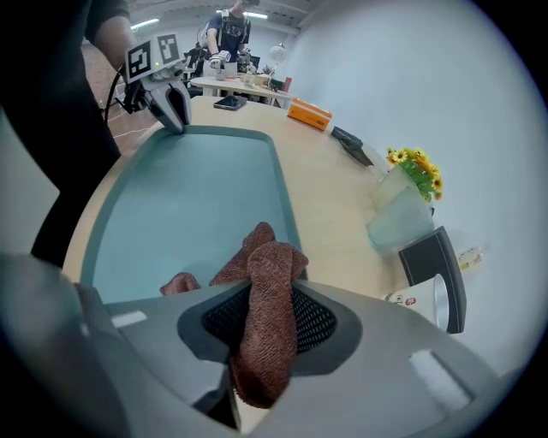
Q: What is the direct line distance between the reddish-brown cloth at (269, 325) and the point at (198, 177)?
A: 18.7 centimeters
Q: Estimate the camera's range to the reddish-brown cloth at (269, 325).
A: 6.9 centimeters
Q: Estimate the distance between the camera and the point at (208, 190).
A: 15.6 centimeters
Q: Say whether the point at (184, 127) sits closer to the lens than the point at (296, 227) does.
A: No
